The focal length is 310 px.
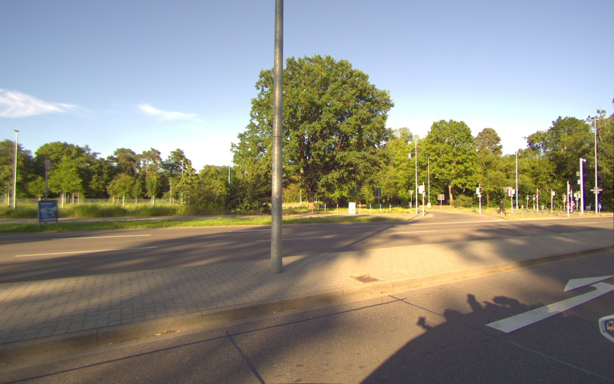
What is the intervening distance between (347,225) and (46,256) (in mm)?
11520

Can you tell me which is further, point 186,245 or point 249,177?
point 249,177

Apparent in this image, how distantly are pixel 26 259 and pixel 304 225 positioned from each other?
33.7 ft

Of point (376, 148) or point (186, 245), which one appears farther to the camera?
point (376, 148)

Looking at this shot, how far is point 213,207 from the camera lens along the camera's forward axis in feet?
82.7

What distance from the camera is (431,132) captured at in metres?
77.0

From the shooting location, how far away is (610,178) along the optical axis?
62885 millimetres

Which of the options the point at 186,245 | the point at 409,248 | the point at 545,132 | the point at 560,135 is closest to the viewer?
the point at 409,248

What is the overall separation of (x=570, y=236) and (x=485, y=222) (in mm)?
7724

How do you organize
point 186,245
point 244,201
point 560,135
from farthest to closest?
1. point 560,135
2. point 244,201
3. point 186,245

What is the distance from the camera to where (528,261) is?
7.35 m

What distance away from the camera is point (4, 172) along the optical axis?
44.1 m

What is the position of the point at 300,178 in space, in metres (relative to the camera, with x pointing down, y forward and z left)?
(-2.09, 42.87, 1.16)

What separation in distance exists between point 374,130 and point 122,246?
33.9 metres

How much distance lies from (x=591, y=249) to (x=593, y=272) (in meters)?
3.73

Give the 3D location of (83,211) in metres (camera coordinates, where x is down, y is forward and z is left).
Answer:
(1.08, 20.87, 14.94)

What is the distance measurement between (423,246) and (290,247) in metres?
3.53

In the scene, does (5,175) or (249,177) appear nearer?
(249,177)

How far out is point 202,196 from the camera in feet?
85.2

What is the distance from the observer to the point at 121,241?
9351mm

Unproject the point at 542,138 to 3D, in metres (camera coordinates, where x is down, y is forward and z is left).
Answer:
(-13.17, 77.75, -57.65)

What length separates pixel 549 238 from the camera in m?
10.3

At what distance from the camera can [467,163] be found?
74.1 m
